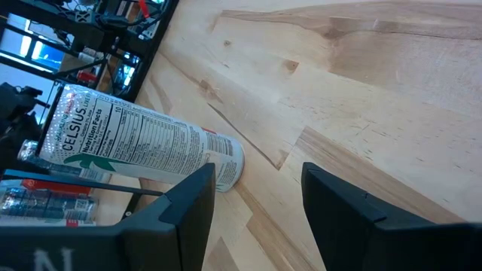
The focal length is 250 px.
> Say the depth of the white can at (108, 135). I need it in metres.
The white can at (108, 135) sits about 0.165 m away.
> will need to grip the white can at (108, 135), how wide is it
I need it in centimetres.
Around 5.3 cm across.
